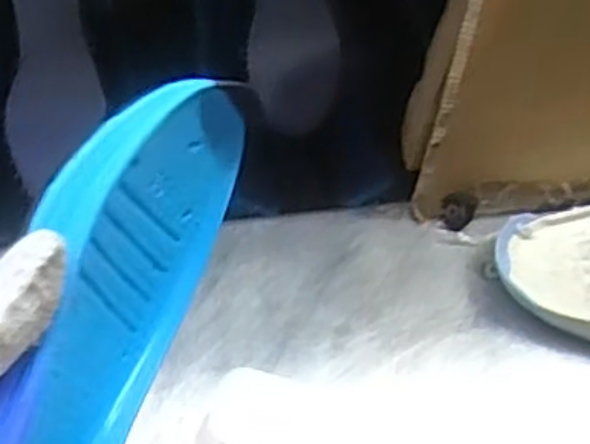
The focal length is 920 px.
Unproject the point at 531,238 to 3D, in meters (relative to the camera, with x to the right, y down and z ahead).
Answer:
(0.157, 0.011, 0.628)

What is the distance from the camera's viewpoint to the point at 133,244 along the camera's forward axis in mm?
356

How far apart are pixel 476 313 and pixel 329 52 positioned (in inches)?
10.02

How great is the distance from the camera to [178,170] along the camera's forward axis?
1.192 ft

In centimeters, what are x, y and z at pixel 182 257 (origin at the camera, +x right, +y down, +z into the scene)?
(-4.7, 1.5, 38.4)

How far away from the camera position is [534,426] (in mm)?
568

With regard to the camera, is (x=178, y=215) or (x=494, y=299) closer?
(x=178, y=215)

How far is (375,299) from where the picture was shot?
61.2 centimetres

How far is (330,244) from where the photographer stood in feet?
2.070

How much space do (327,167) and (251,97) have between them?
0.272 feet

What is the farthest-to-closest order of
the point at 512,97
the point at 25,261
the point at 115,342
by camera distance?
the point at 512,97
the point at 115,342
the point at 25,261

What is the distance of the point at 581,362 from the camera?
610mm

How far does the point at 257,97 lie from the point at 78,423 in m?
0.423

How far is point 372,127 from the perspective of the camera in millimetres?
751

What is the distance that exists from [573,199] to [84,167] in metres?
0.433

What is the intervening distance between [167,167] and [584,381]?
35.3cm

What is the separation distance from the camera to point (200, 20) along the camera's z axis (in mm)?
788

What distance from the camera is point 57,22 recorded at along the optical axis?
704mm

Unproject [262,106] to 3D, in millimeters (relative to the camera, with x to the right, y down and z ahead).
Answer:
(-26, -92, 732)

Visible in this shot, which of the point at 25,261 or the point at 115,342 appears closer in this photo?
the point at 25,261

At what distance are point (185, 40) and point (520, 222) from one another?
1.086 ft

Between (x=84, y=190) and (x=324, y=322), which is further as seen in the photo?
(x=324, y=322)

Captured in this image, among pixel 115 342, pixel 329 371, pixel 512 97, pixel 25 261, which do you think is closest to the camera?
pixel 25 261
